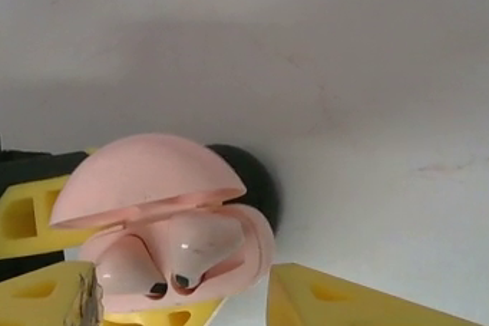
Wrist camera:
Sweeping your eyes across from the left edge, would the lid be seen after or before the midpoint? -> Before
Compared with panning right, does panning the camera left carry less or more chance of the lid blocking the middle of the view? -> More
